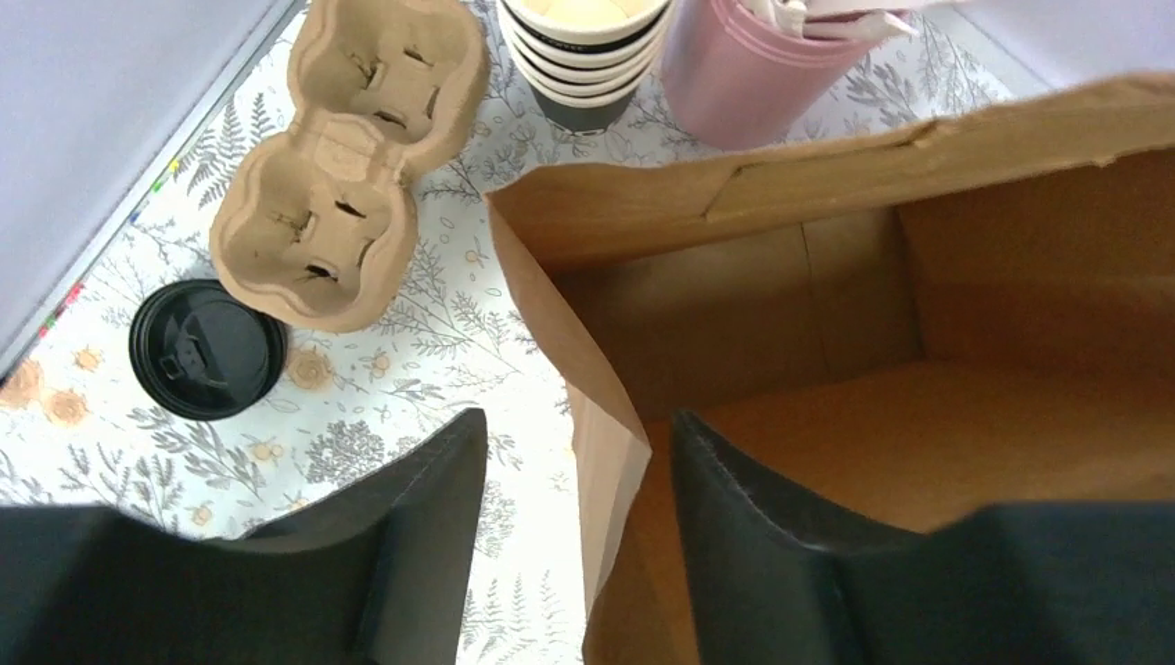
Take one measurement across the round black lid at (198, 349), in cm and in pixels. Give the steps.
Physical size ≈ 9.5 cm
Endpoints: (139, 309), (265, 394)
Size in pixels = √((265 − 139)² + (394 − 309)²) = 152 px
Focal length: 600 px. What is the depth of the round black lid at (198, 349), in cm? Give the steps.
Distance from the camera = focal length × physical size / size in pixels = 600 × 9.5 / 152 = 37.5 cm
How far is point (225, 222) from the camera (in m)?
0.342
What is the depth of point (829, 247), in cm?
41.8
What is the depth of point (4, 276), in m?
0.413
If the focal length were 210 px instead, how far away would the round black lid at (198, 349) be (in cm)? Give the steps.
Distance from the camera = focal length × physical size / size in pixels = 210 × 9.5 / 152 = 13.1 cm
